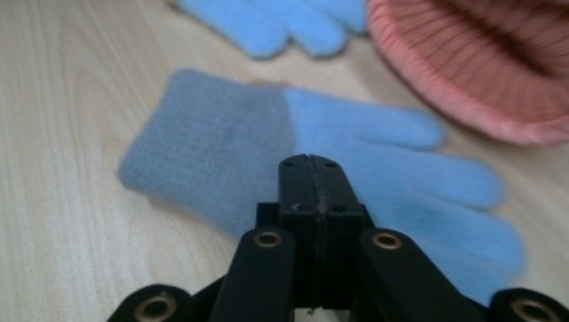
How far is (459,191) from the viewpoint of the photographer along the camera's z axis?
0.401 ft

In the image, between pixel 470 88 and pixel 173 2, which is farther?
pixel 173 2

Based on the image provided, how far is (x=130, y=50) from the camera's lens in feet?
0.54

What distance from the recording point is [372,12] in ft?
0.48

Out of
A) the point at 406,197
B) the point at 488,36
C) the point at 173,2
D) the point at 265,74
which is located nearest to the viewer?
the point at 406,197

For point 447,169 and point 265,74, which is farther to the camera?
point 265,74

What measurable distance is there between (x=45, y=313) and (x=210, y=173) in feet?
0.23

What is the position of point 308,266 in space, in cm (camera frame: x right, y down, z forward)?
(0.5, 2.2, 7.3)

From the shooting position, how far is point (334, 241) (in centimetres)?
7.1

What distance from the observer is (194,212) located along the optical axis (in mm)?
116

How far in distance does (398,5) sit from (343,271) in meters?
0.11

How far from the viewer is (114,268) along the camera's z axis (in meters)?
0.12

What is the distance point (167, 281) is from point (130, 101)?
0.262 ft

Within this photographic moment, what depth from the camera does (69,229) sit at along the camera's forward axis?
124 mm

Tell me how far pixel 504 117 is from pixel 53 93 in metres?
0.18

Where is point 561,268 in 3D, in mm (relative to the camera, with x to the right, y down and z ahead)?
(89, 35, 115)

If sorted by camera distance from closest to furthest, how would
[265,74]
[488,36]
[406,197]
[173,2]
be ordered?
[406,197] < [488,36] < [265,74] < [173,2]

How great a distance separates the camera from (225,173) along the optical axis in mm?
119

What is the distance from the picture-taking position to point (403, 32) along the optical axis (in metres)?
0.14

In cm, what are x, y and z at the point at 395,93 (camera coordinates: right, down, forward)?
(4.6, -2.8, 14.7)

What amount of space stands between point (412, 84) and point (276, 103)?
5.6 cm

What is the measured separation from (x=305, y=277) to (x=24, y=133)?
5.50 inches

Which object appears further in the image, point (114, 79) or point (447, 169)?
point (114, 79)
